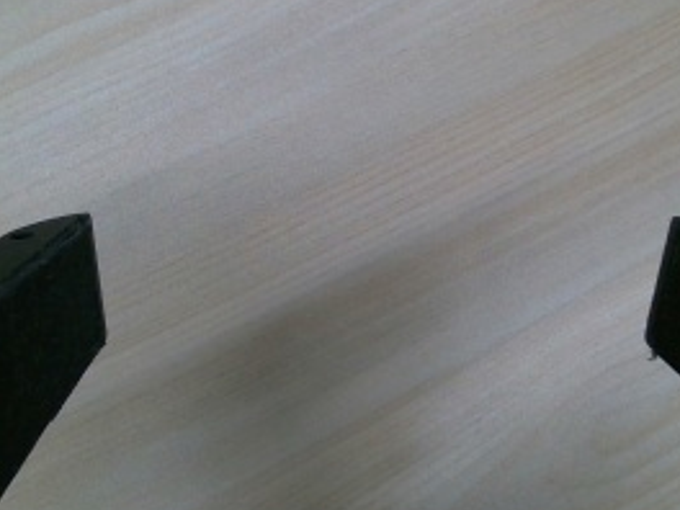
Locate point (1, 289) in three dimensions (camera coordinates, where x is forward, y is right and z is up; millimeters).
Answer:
(67, -40, -4)

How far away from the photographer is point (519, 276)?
0.493ft

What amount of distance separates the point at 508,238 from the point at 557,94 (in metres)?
0.044

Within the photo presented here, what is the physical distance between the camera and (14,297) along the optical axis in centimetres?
6.8

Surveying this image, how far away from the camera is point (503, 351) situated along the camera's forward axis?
14.8cm

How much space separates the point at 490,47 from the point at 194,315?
0.359 ft

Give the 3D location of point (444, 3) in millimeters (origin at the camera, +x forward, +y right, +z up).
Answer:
(156, 30, 72)

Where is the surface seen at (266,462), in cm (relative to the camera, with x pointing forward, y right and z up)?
(14.0, -1.8, -5.1)

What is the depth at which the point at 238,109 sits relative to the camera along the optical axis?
0.148 meters

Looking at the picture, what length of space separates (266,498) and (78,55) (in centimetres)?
12.4

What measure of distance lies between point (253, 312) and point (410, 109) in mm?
69

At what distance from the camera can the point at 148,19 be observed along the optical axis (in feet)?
0.488

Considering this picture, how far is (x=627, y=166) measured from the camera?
15.6cm

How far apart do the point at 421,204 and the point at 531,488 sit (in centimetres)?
7.9

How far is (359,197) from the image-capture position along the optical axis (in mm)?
149

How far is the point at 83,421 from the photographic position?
0.137 m

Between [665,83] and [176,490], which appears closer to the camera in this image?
[176,490]

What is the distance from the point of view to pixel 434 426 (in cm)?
14.5

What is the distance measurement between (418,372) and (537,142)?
71 mm
